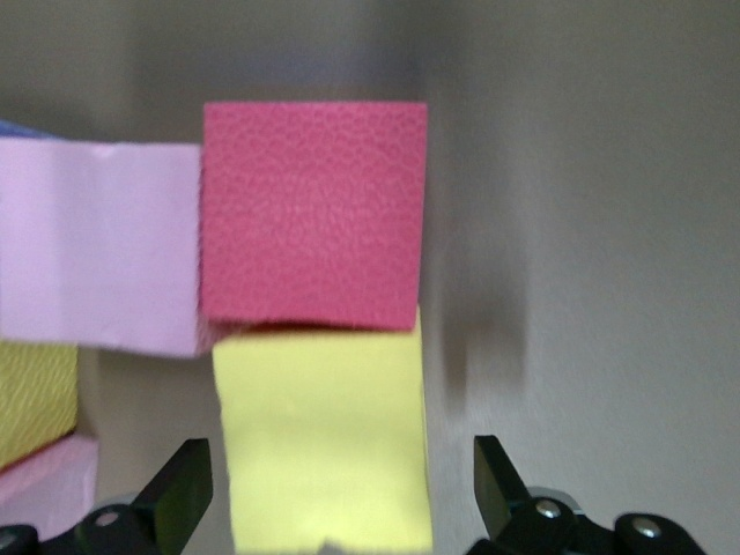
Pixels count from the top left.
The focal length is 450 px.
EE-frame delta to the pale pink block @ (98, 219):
5.9 centimetres left, 8.0 centimetres up, 4.2 centimetres back.
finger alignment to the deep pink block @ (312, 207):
0.5 centimetres left, 8.3 centimetres up.
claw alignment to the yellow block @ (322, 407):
0.3 centimetres left, 3.0 centimetres up.
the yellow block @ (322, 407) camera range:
12.1 centimetres.
